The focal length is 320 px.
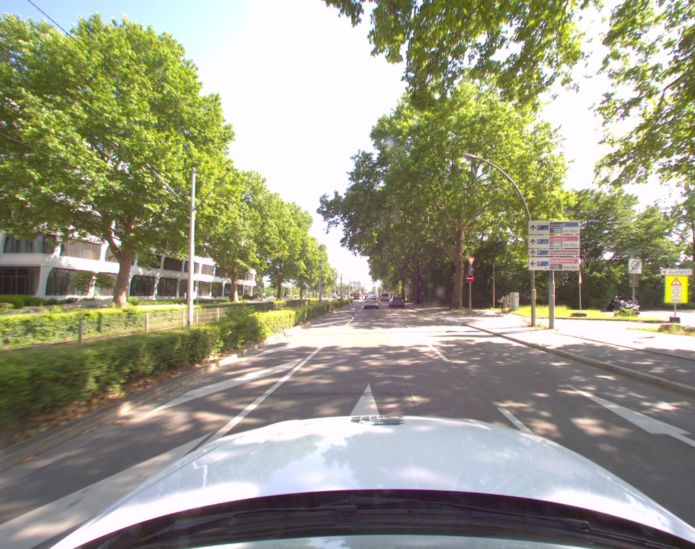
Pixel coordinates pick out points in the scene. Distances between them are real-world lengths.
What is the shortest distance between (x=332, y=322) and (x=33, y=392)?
15853 millimetres

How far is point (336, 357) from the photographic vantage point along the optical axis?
26.3ft

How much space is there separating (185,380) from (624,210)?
129ft

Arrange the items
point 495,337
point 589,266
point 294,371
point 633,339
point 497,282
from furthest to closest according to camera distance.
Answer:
point 589,266 > point 497,282 > point 495,337 > point 633,339 > point 294,371

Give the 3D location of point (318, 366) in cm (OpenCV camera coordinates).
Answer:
(-61, 199, 701)

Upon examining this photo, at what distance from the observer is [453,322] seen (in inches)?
732

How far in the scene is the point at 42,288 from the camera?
1445 inches

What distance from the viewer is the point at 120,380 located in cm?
509

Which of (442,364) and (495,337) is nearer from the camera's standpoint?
(442,364)

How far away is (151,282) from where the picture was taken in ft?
178

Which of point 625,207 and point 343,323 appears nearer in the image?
point 343,323

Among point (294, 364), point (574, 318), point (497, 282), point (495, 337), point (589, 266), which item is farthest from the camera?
point (589, 266)

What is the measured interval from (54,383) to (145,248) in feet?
113

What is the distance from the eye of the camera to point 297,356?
8367 mm

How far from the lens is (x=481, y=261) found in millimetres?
33134

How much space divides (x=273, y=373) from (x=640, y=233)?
1493 inches

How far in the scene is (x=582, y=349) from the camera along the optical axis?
26.5ft

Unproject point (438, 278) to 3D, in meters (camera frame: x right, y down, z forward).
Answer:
(13.72, 0.58, 47.51)

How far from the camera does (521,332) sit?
12343mm

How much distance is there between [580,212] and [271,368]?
40.6 m

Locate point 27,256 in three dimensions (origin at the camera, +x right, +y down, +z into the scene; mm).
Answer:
(-33570, -1726, 37116)

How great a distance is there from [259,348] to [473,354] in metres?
6.21

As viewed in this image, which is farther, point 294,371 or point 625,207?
point 625,207
